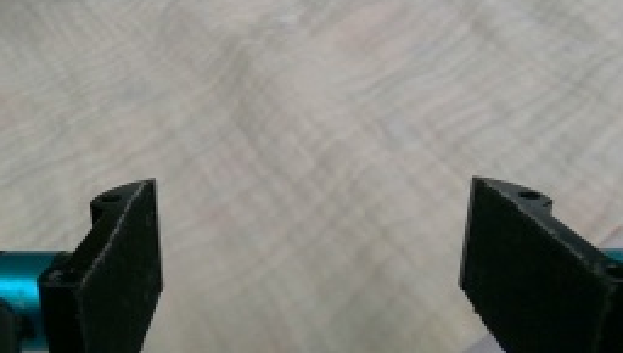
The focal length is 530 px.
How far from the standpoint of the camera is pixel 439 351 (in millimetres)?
143

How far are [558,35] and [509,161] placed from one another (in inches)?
2.85

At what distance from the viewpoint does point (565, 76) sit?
8.14 inches

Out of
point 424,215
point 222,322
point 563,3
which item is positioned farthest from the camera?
point 563,3

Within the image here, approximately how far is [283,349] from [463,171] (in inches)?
3.32

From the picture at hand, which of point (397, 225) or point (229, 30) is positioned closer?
point (397, 225)

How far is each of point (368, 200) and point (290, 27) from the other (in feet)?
0.340

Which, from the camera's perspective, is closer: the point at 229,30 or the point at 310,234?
the point at 310,234

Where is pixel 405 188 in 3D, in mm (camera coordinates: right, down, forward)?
(30, 4, 179)

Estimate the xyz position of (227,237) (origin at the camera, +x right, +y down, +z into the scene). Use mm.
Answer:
(-28, 20, 171)

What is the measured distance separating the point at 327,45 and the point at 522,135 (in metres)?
0.088

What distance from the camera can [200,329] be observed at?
5.92 inches

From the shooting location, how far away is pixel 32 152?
0.206 m

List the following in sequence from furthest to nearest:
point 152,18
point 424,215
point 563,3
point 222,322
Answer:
point 152,18 > point 563,3 > point 424,215 > point 222,322

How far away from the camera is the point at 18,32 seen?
26.7 cm

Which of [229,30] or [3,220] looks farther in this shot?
[229,30]

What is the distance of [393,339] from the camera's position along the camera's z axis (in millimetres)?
146

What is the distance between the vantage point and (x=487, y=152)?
0.186 meters

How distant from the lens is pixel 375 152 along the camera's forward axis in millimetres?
190

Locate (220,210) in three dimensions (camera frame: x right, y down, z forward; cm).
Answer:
(-3.2, 1.2, 17.8)

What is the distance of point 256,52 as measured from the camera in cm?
23.4

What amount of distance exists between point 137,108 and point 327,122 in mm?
81

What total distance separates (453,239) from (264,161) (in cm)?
7.0
